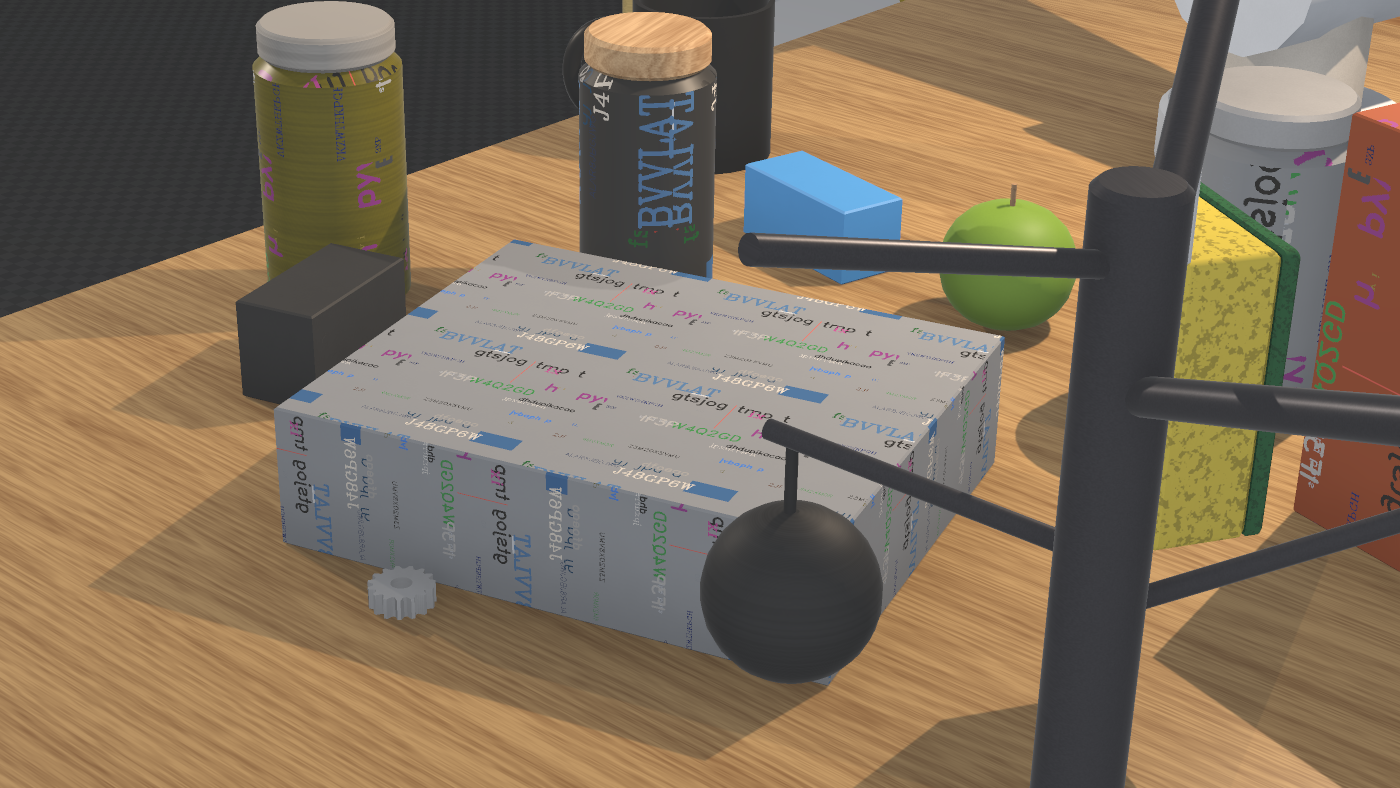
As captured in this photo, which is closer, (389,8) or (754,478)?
(754,478)

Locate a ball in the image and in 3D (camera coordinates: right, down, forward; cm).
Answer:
(791,592), at (2.4, 5.2, 60.8)

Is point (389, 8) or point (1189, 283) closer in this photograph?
point (1189, 283)

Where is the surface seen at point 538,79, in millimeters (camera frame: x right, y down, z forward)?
(-246, -479, 3522)

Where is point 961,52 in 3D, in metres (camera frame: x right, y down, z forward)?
(0.159, -0.207, 1.404)

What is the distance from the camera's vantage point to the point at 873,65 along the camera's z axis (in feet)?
4.52

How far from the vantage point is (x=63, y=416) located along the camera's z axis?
0.95m

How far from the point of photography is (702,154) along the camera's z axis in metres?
1.02

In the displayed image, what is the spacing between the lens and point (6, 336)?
101.6 cm

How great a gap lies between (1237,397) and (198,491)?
1.674ft

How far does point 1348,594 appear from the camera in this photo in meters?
0.84

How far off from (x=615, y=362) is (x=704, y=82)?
187 mm

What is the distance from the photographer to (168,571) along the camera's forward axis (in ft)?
2.75

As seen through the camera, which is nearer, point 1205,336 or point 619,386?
point 1205,336

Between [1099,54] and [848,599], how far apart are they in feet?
2.82

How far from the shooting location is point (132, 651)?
31.14 inches

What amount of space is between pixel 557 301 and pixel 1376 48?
0.71 m

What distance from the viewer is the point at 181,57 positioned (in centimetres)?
358.7
